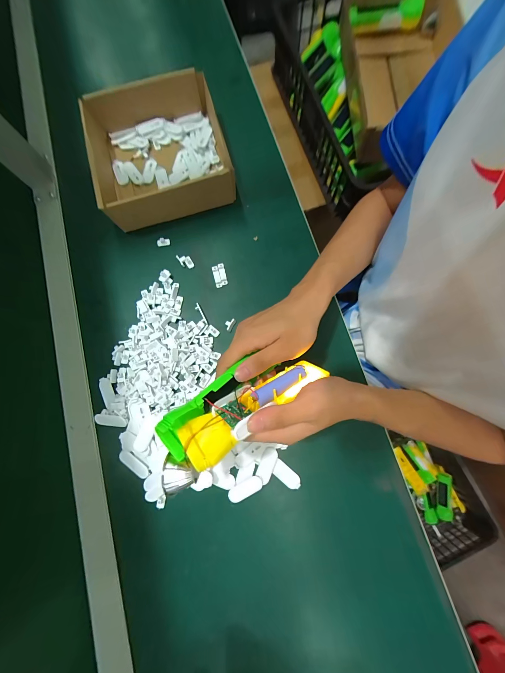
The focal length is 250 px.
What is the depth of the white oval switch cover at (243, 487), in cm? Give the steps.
Edge pixels: (229, 499), (261, 479)
Actual size ~ 5.1 cm
Size in the image = sqrt((261 - 229)**2 + (499 - 479)**2) = 38 px
Depth = focal length * actual size / size in the image = 250 * 5.1 / 38 = 33.6 cm
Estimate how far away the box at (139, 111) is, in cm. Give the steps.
Edge pixels: (136, 81), (174, 220)
Actual size ~ 23.8 cm
Size in the image = sqrt((174 - 136)**2 + (220 - 81)**2) = 144 px
Depth = focal length * actual size / size in the image = 250 * 23.8 / 144 = 41.3 cm
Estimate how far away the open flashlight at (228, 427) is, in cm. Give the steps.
Edge pixels: (163, 487), (320, 367)
Actual size ~ 19.7 cm
Size in the image = sqrt((320 - 163)**2 + (487 - 367)**2) = 198 px
Depth = focal length * actual size / size in the image = 250 * 19.7 / 198 = 24.9 cm
